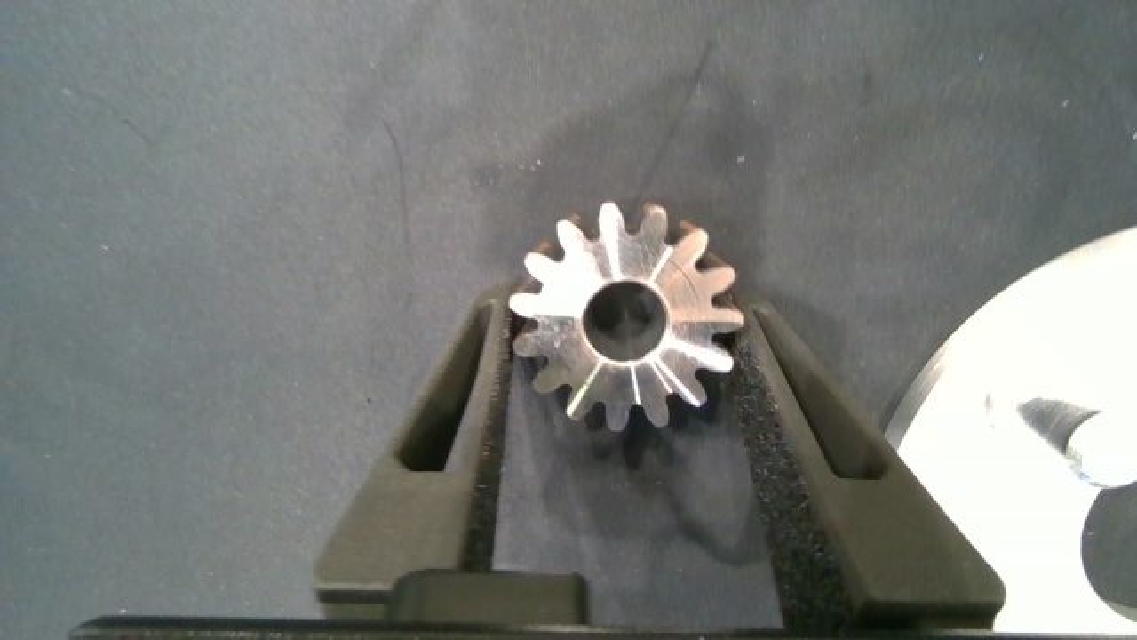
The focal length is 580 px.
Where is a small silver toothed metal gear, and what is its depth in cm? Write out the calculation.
Position in the image: (626, 312)
Endpoints: (618, 207), (633, 406)
Size in pixels = sqrt((633 - 618)^2 + (406 - 207)^2) = 200 px
Physical size ≈ 3.9 cm
Distance = focal length * physical size / size in pixels = 580 * 3.9 / 200 = 11.3 cm
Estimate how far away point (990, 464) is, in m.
0.12
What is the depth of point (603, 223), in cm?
11.0
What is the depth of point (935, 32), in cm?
11.3
